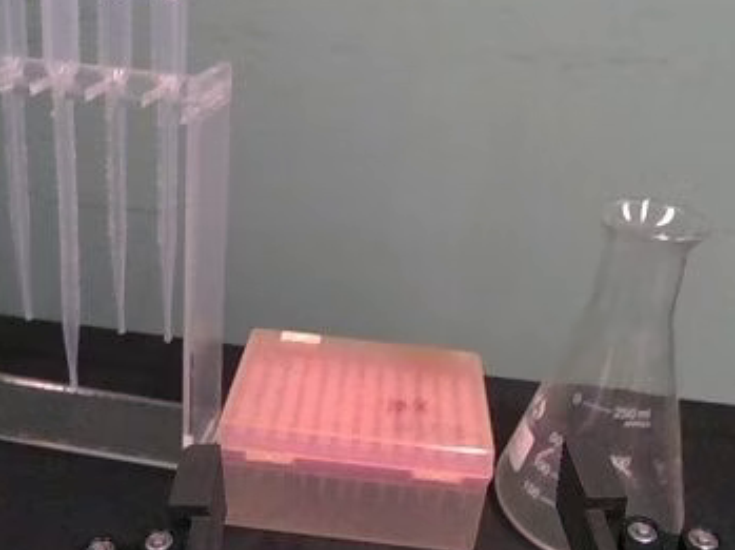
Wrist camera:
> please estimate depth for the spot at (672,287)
Approximately 33.9 centimeters
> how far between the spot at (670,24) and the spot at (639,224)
Approximately 43.1 centimeters
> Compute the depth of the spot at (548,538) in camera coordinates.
Approximately 37.4 centimeters
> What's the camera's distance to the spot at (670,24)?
Approximately 69.6 centimeters
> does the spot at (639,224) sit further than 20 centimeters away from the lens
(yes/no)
Yes
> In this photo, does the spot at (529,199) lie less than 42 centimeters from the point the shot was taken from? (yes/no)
No
